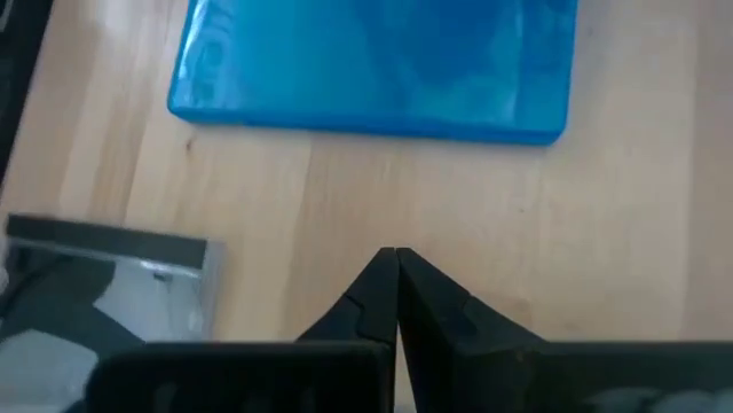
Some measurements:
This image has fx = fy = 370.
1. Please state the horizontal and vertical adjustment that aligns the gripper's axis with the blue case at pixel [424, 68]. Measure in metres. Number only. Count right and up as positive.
[0.012, 0.055]
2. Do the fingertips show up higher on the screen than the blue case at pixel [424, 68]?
no
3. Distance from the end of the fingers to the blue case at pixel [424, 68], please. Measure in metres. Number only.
0.081
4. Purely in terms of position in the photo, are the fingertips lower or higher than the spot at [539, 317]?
higher
